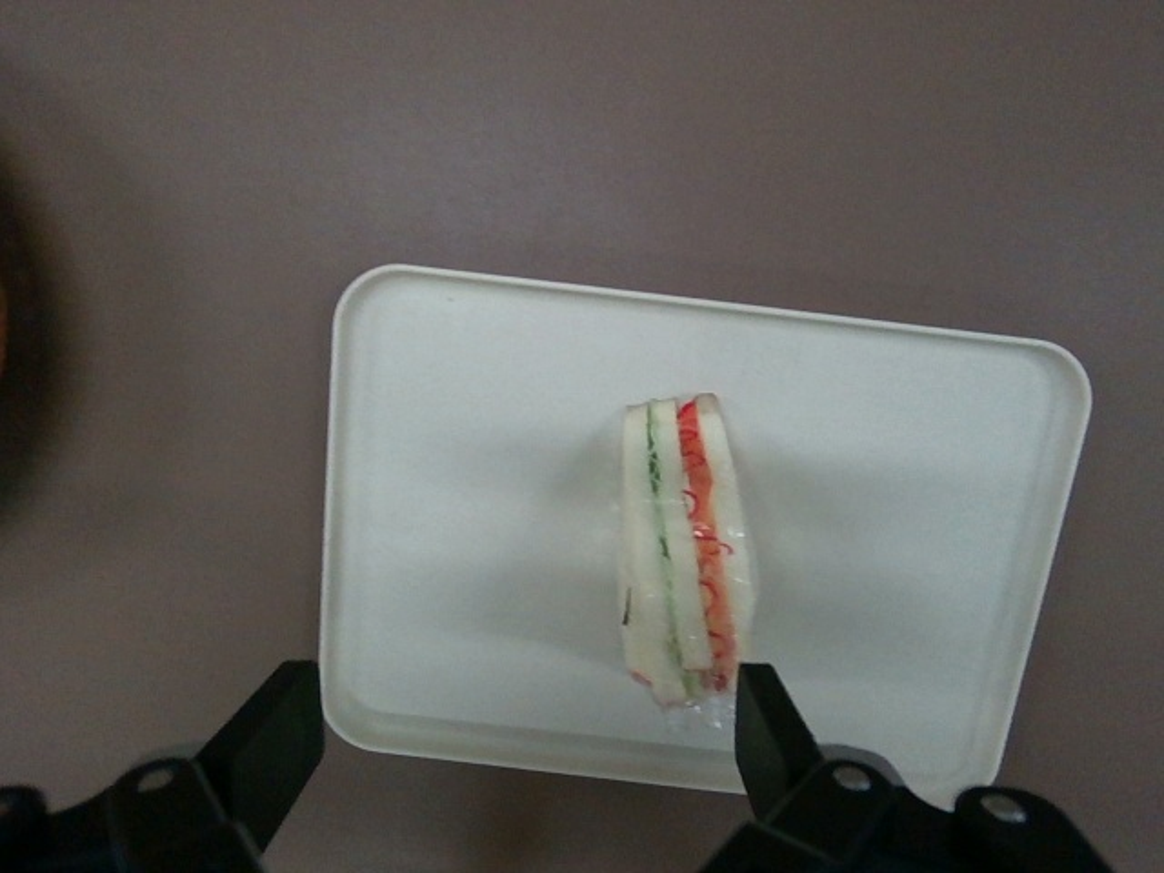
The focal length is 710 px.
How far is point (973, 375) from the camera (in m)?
0.356
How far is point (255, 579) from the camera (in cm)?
38.9
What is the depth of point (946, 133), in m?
0.335
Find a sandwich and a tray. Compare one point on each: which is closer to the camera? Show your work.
Sandwich: at (682, 546), depth ≈ 32.5 cm
Tray: at (473, 455), depth ≈ 37.0 cm
Compare the depths: 32.5 < 37.0
Answer: sandwich
